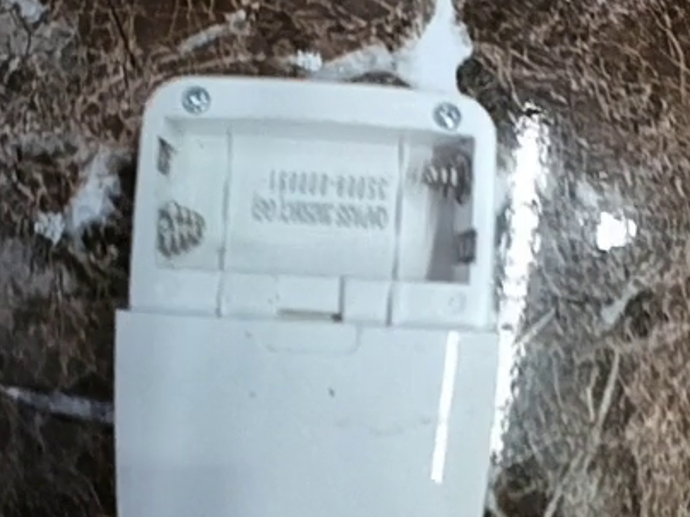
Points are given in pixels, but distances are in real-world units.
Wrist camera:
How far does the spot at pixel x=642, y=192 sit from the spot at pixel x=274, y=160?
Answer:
7.2 centimetres.
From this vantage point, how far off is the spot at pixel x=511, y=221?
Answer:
10.3 centimetres.
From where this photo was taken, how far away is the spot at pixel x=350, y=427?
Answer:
8.0 centimetres.
